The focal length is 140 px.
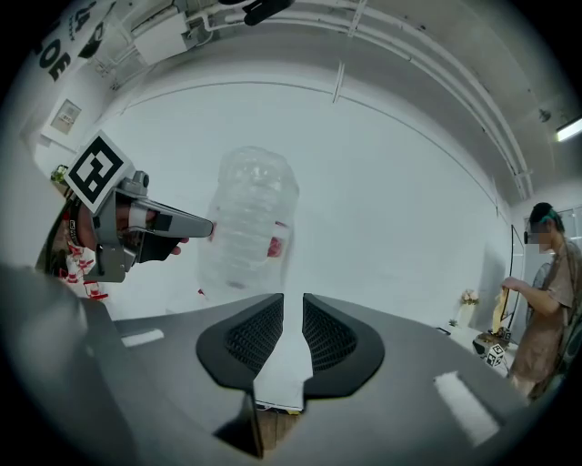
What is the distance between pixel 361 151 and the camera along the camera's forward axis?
64.9 centimetres

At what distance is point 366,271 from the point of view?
0.569m

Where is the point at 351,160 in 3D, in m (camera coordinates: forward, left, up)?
(0.637, -0.306, 0.340)

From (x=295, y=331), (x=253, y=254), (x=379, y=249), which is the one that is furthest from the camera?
(x=379, y=249)

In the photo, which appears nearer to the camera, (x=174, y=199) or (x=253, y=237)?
(x=253, y=237)

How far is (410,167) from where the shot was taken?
2.157 ft

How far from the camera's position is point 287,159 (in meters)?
0.621

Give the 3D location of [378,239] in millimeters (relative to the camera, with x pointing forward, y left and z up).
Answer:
(590, -413, -63)

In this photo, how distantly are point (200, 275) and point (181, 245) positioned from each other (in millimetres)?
341

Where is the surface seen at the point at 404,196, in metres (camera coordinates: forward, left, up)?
(0.628, -0.620, 0.169)

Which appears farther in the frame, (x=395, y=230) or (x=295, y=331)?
(x=395, y=230)

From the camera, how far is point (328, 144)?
643 mm

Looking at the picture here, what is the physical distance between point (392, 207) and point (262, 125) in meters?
0.818

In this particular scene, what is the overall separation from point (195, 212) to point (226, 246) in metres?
0.408

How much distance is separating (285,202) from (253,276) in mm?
210

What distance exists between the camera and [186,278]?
0.530 metres

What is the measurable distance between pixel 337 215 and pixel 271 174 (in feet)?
1.224

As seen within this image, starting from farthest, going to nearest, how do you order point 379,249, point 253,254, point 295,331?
point 379,249 → point 295,331 → point 253,254

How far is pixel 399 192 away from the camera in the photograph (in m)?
0.629

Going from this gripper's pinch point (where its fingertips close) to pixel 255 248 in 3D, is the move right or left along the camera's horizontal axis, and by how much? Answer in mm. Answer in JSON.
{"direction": "left", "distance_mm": 81}

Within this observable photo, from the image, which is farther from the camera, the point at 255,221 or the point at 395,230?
the point at 395,230

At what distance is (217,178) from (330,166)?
549mm

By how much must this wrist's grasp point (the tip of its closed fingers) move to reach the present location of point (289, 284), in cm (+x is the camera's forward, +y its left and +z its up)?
(43.9, 0.3, -18.7)

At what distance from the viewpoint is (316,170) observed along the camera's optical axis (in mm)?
619

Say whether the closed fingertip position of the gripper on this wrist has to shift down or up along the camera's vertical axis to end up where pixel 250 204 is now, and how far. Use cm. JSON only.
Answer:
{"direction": "up", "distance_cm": 10.7}

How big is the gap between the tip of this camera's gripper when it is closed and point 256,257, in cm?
23.5

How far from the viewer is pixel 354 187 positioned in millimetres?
618
